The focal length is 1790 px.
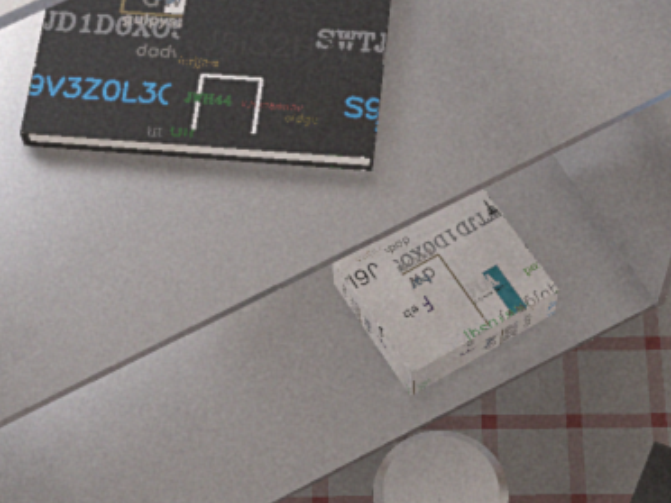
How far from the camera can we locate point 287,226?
0.66m

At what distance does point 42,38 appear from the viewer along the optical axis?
68.4cm

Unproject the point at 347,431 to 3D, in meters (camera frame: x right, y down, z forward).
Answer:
(0.006, 0.085, 0.843)

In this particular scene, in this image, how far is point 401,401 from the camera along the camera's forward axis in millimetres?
850

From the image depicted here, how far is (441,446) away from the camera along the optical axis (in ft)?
2.30

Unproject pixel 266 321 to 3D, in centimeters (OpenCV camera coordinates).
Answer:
(-3.4, 3.4, 87.1)

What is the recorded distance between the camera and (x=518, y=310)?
839 mm

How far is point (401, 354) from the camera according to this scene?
83.0cm

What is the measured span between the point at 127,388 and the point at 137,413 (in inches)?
0.57

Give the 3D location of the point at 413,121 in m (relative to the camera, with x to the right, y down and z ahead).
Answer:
(0.030, -0.049, 0.673)

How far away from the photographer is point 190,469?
837mm

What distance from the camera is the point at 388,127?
0.67 metres

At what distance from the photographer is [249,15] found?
0.69 meters
